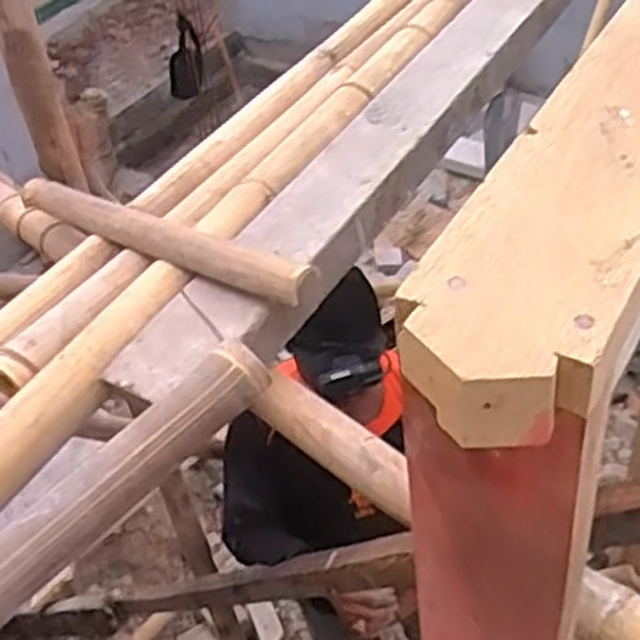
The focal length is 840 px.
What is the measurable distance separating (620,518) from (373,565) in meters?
0.303

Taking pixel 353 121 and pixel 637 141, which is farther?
pixel 353 121

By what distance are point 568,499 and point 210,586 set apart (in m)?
0.771

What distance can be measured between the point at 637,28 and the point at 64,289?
0.681 metres

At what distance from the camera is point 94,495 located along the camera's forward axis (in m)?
0.692

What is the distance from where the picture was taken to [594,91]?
0.524 metres

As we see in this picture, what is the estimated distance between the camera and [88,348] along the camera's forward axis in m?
0.886

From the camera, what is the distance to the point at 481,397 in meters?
0.379

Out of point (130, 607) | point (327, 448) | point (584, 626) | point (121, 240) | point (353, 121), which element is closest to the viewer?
point (584, 626)

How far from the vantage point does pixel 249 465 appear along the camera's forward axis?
1616 mm

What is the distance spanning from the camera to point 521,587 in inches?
20.72

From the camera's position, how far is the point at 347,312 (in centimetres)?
133.2

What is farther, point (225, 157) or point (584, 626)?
point (225, 157)

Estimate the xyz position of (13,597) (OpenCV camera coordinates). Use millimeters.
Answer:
(-236, 213, 671)

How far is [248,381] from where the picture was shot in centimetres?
75.2

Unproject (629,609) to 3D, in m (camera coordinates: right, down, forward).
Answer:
(0.246, 0.229, 0.671)

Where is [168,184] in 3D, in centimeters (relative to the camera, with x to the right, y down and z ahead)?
(-19.5, -17.6, 108.4)

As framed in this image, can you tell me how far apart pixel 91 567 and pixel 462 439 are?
2.513 metres

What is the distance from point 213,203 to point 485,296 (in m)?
0.699

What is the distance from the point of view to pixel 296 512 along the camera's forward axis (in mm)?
1608

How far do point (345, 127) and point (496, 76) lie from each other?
0.244 m

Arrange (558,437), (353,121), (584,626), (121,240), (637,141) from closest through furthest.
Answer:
(558,437), (637,141), (584,626), (121,240), (353,121)

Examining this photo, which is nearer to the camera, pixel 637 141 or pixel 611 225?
pixel 611 225
